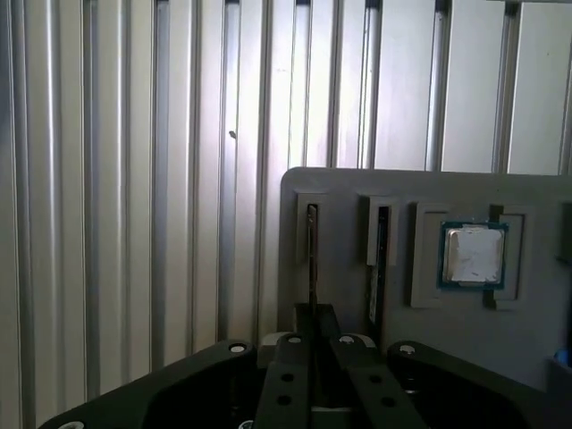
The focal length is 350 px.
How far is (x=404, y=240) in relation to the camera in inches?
7.68

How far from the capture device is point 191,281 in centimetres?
20.9

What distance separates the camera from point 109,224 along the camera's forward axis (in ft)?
0.675

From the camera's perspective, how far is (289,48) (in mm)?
198

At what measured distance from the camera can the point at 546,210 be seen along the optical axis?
19.6cm

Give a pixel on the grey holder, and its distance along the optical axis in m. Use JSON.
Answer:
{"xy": [357, 183], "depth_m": 0.195}

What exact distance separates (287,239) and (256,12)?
0.128 meters

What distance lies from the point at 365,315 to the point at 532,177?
12.2cm

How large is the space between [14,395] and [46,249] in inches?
3.67

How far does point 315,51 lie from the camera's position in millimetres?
198

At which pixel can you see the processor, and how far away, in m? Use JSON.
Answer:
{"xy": [474, 254], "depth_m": 0.187}

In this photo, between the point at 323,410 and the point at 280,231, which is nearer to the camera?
the point at 323,410

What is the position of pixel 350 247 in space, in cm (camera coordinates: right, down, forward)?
(3.6, 1.6, 19.7)

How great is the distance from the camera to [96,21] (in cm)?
19.7

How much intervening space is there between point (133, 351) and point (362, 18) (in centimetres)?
23.6

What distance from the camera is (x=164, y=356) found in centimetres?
21.2

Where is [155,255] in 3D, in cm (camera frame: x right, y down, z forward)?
(-7.8, 2.1, 20.8)

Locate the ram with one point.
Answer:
[311, 255]

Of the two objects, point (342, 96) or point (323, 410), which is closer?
point (323, 410)
